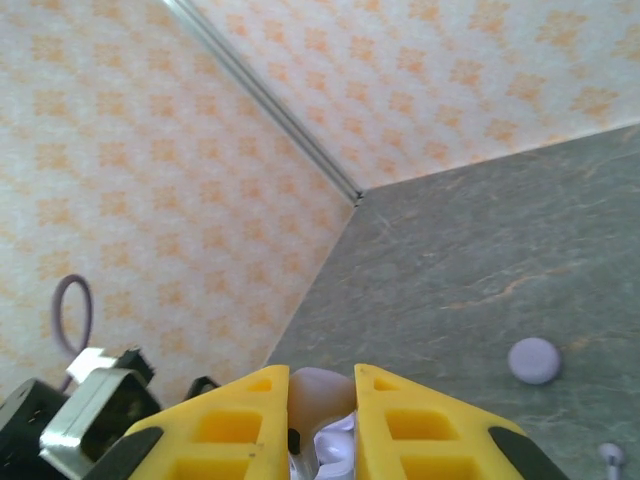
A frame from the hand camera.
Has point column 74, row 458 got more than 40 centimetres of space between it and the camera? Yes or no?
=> No.
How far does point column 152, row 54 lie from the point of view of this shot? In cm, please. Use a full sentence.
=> Relative to the camera, point column 152, row 54 sits at a depth of 77.5 centimetres.
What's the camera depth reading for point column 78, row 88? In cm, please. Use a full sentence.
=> The range from the camera to point column 78, row 88 is 69.5 centimetres.
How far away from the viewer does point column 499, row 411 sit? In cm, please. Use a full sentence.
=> Point column 499, row 411 lies at roughly 41.0 centimetres from the camera.
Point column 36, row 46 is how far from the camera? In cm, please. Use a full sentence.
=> From the look of it, point column 36, row 46 is 66.2 centimetres from the camera.
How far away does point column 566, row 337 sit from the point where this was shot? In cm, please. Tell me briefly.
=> Point column 566, row 337 is at a depth of 41.2 centimetres.
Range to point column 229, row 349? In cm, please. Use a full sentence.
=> The distance from the camera to point column 229, row 349 is 82.8 centimetres.
